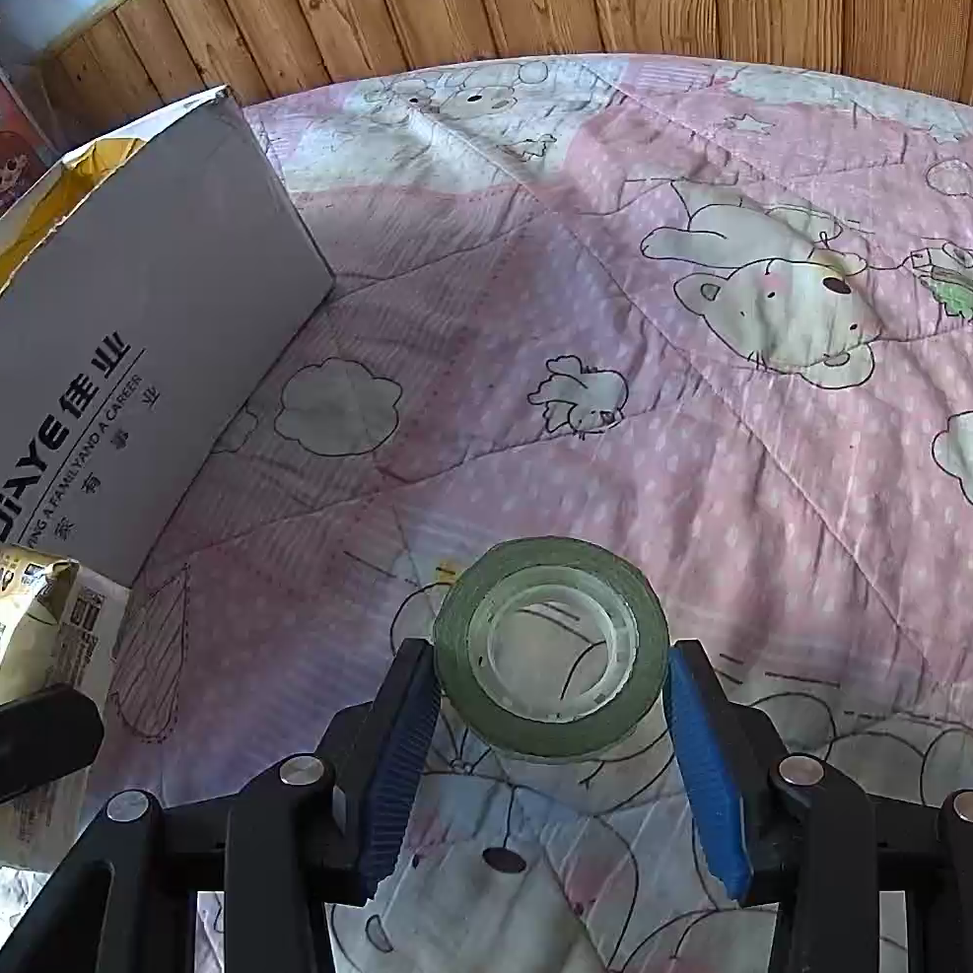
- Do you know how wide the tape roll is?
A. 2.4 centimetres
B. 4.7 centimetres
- B
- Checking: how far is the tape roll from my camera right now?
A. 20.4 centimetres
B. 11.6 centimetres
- B
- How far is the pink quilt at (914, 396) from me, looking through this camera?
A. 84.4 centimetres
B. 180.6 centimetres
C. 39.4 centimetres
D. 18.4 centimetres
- D
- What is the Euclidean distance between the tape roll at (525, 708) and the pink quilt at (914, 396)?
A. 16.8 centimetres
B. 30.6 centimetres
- A
